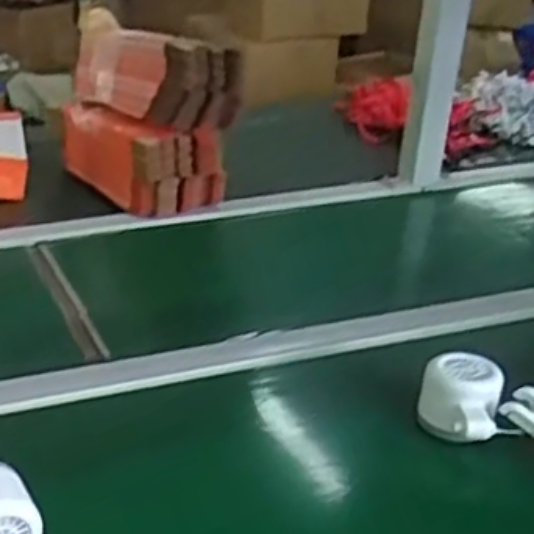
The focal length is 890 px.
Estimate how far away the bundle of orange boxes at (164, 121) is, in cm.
111.4
